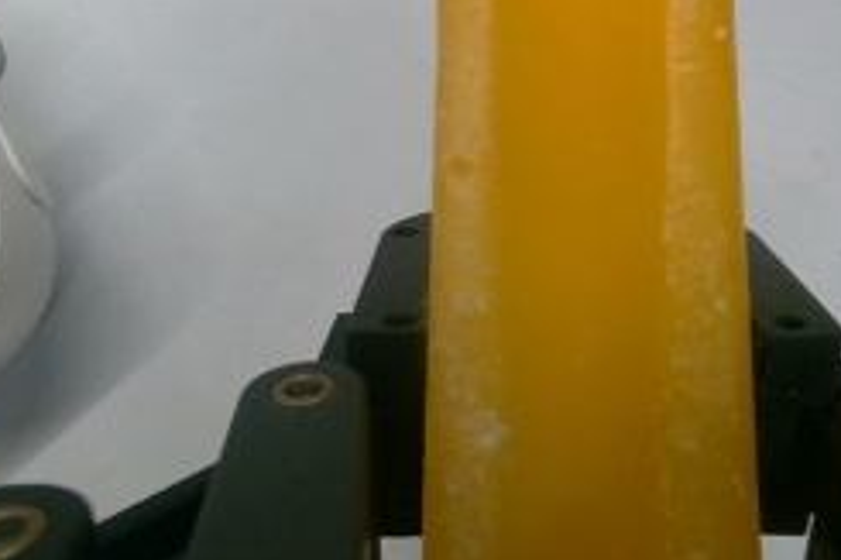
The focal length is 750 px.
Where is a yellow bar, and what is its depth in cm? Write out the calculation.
Position in the image: (592, 554)
Opposite edges: (430, 292), (746, 292)
Apparent size = 746 − 430 = 316 px
True size ≈ 3.2 cm
Depth = focal length × true size ÷ apparent size = 750 × 3.2 ÷ 316 = 7.6 cm
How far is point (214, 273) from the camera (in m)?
0.21
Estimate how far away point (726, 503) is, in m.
0.07
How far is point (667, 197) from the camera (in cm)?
7.5
